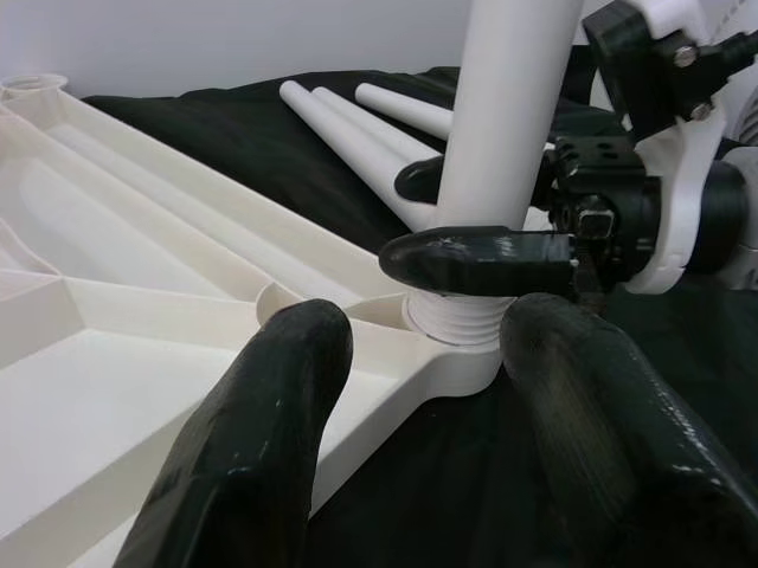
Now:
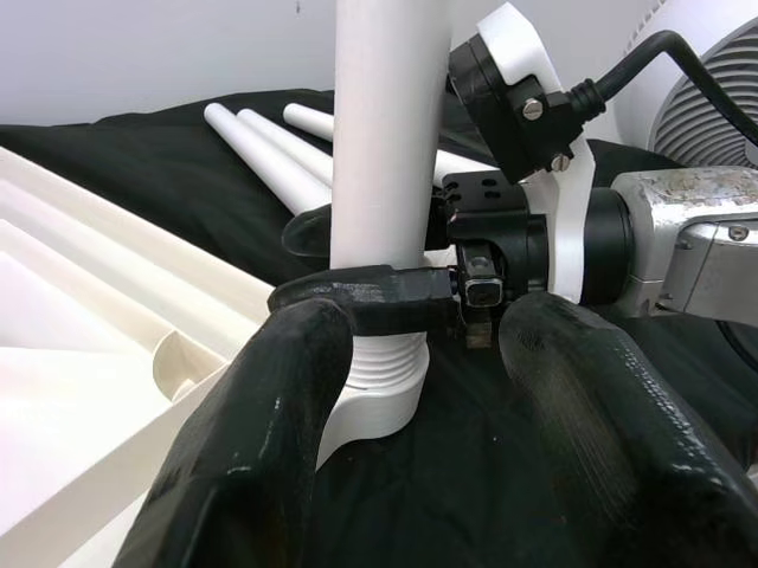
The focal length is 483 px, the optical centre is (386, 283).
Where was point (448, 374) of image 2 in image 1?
hidden
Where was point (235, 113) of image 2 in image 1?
[309, 90]
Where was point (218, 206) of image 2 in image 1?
[300, 177]
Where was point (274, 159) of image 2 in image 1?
[352, 135]
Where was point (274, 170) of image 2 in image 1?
[352, 146]
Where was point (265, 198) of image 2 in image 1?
[343, 172]
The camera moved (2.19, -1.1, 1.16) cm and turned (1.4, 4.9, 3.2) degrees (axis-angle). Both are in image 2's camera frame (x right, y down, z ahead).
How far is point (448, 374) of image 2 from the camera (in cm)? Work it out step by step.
In image 1: hidden, so can't triangulate
Estimated depth ~ 24.4 cm
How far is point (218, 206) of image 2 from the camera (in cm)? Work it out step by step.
In image 1: (300, 177)
Lens distortion: small
Corrected for the turn = (300, 177) rotated by (-1.4, -4.9, -3.2) degrees = (252, 194)
Disparity in x = 252 - 218 = 34 px
Pixels from centre = 252 - 386 = -134 px
Depth = (focal length * move right - pixels from centre * move ahead) / disparity = (483 * 2.19 - (-134) * 1.16) / 34 = (1057.77 - (-155.44)) / 34 = 1213.21 / 34 = 35.7 cm
